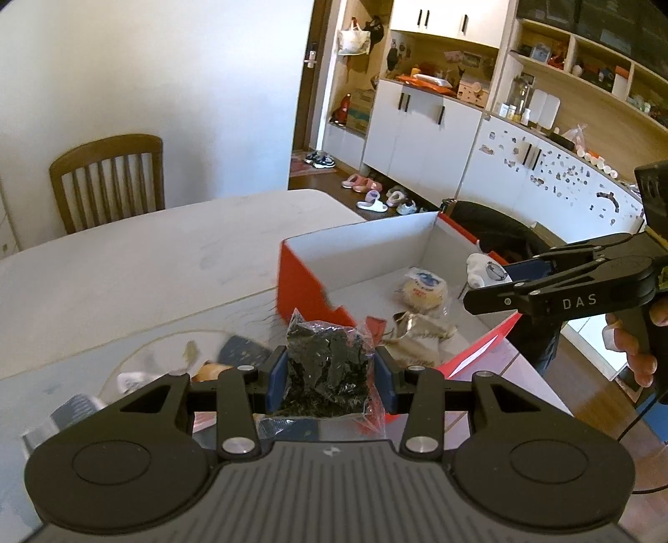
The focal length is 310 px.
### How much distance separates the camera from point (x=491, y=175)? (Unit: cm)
Maybe 174.3 centimetres.

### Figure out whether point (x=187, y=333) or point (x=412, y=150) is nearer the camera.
The nearer one is point (x=187, y=333).

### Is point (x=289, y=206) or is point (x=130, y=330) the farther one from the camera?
The more distant is point (x=289, y=206).

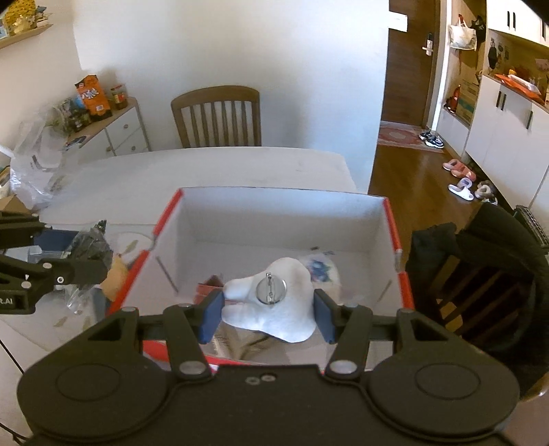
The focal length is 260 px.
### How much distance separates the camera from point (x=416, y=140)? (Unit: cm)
Maybe 226.8 centimetres.

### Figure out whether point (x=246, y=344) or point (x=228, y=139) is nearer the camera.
The nearer one is point (x=246, y=344).

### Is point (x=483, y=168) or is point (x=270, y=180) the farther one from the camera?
The more distant is point (x=483, y=168).

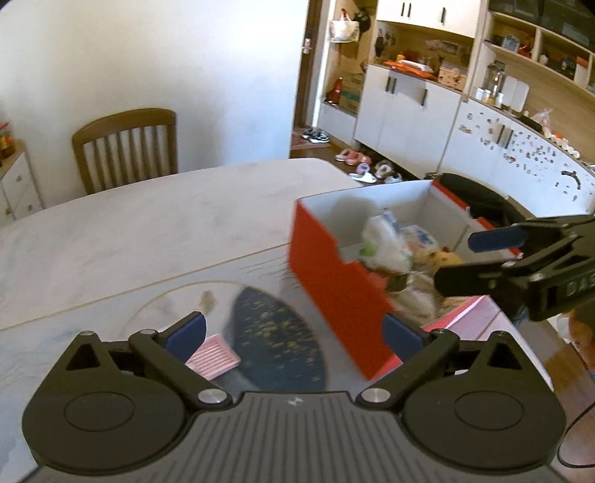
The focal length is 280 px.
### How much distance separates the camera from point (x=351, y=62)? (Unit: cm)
Maybe 244.3 centimetres.

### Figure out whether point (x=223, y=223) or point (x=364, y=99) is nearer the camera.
The nearer one is point (x=223, y=223).

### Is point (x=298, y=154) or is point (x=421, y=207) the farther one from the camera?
The more distant is point (x=298, y=154).

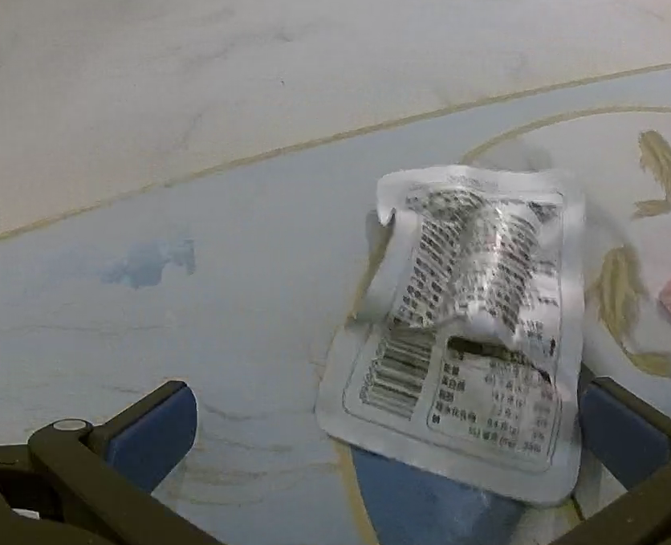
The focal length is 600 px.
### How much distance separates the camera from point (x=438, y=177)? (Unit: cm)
Maybe 21.1 centimetres.

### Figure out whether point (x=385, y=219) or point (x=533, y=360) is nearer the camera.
The nearer one is point (x=533, y=360).

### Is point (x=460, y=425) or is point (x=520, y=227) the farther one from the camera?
The more distant is point (x=520, y=227).

